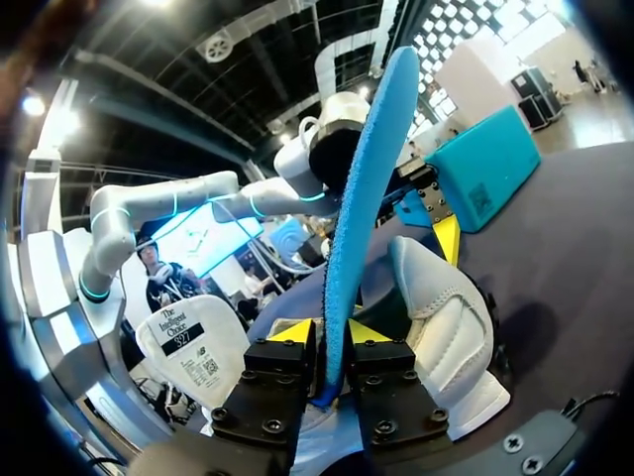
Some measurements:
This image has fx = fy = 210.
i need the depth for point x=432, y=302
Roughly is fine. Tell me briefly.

Somewhere near 4 inches.

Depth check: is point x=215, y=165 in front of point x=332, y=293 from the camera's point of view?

nope

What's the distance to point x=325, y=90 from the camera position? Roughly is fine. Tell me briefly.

Close to 206 inches.

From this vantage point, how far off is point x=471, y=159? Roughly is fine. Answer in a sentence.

The camera is 10 inches from point x=471, y=159.

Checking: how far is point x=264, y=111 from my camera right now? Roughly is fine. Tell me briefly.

About 209 inches from the camera.

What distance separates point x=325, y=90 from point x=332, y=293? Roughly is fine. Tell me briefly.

Somewhere around 276 inches.

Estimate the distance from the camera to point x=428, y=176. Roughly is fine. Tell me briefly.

Roughly 7 inches.

